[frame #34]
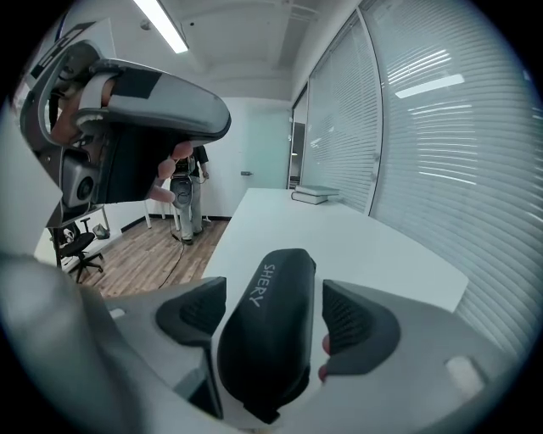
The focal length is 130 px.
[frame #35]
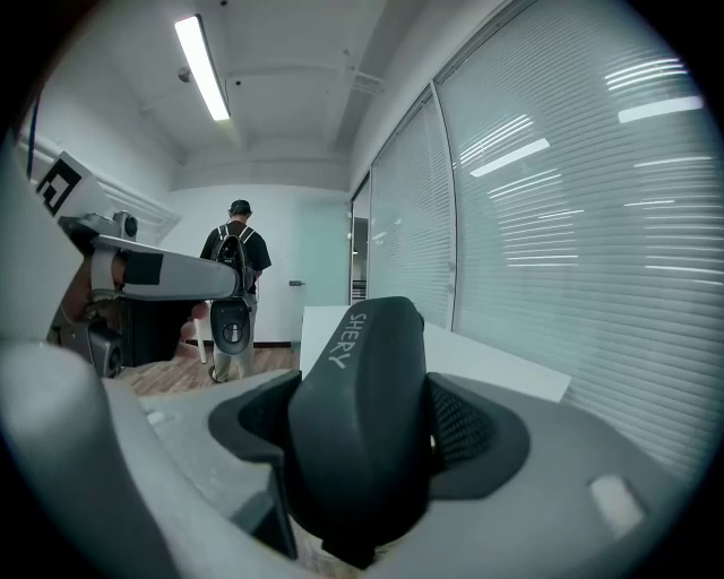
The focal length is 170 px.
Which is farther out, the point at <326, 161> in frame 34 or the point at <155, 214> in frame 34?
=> Farther: the point at <155, 214> in frame 34
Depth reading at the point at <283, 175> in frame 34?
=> Approximately 2.44 m.
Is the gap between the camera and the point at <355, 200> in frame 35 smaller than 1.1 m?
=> No
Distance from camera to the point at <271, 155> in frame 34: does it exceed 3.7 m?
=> No
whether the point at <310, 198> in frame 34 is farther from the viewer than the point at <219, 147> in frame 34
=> No
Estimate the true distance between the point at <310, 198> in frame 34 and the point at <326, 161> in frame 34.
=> Close to 0.53 m.
